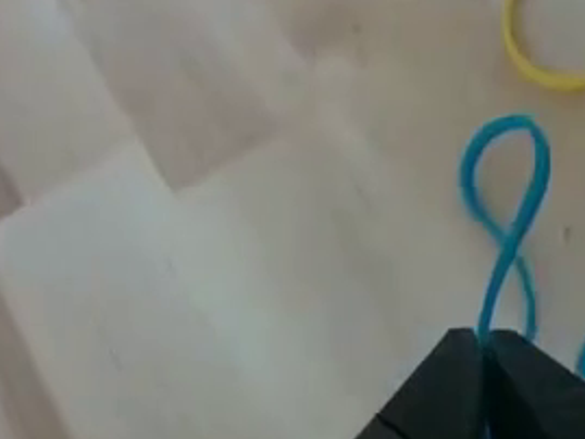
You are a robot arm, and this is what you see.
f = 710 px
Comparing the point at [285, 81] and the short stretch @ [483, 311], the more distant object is the point at [285, 81].
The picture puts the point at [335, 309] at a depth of 15 centimetres.
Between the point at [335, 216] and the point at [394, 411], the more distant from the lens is the point at [335, 216].
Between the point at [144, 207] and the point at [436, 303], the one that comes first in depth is the point at [436, 303].
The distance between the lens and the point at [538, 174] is 15 centimetres.
